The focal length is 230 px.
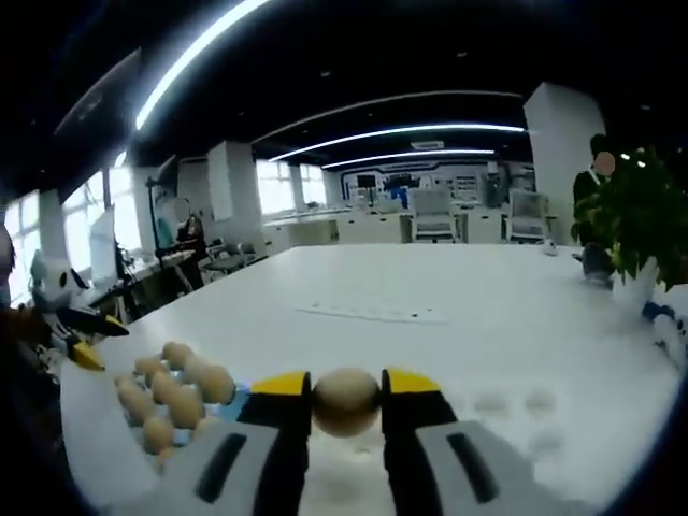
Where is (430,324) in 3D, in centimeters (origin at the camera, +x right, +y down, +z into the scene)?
(13.7, 9.6, 34.7)

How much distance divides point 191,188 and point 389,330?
206.20 inches

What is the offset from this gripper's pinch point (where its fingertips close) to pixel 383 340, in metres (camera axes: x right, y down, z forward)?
(0.043, 0.057, 0.197)

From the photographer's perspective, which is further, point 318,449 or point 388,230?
point 388,230

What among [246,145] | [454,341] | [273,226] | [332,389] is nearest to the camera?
[332,389]

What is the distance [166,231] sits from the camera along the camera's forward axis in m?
1.356

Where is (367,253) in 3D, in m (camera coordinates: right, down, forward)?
(0.077, -0.050, 0.877)

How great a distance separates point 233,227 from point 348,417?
14.251ft

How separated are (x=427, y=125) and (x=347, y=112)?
5.656 feet

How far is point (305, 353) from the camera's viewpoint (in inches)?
12.33

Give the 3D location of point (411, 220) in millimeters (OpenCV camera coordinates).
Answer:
(753, -532, 2551)

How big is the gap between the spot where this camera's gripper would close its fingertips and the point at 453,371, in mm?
174

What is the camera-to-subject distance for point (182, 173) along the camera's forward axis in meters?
3.605

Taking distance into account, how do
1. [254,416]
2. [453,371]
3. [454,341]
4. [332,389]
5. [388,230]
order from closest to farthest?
1. [254,416]
2. [332,389]
3. [453,371]
4. [454,341]
5. [388,230]

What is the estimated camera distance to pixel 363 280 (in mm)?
589

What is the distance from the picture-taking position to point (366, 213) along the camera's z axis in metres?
2.682

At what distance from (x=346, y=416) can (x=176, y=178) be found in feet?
6.196

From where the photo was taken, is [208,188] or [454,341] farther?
[208,188]

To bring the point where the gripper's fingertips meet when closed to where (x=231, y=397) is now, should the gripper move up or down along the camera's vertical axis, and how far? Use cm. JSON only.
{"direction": "down", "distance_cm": 8.4}

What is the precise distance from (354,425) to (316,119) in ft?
15.568

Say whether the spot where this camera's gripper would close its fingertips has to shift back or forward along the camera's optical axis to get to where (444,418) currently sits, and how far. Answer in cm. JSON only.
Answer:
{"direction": "back", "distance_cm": 7.0}

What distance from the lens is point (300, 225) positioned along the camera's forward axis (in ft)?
10.873

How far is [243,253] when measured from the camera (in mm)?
2287

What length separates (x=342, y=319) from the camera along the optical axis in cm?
39.9

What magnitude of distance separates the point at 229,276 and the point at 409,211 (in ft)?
7.402

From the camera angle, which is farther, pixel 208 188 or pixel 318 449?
pixel 208 188

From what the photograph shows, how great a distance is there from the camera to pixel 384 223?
2.545m
